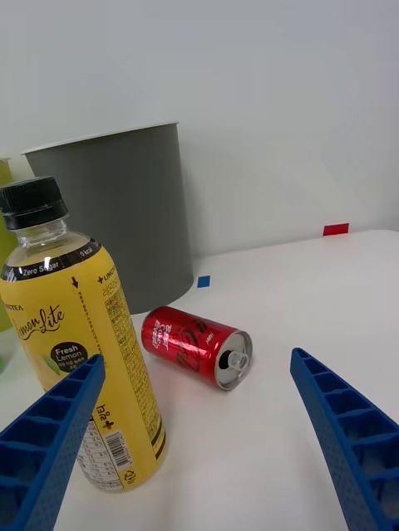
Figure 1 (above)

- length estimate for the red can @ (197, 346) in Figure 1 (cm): 11.4
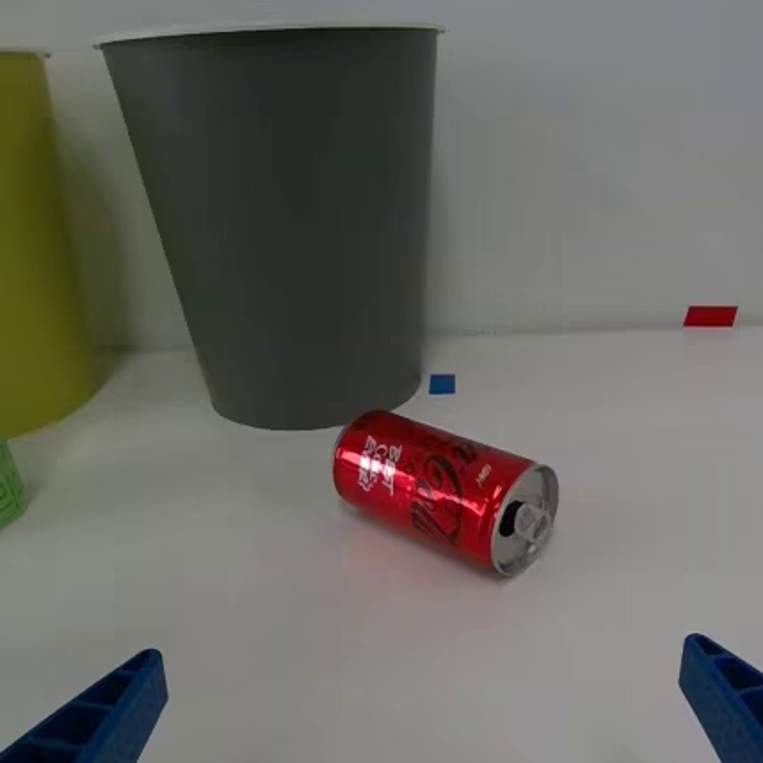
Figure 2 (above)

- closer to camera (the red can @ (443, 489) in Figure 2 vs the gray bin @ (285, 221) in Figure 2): red can
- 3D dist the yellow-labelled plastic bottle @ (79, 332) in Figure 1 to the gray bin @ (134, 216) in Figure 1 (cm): 24.3
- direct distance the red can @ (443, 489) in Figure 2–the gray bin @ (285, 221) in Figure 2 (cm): 18.8
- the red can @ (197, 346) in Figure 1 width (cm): 4.9
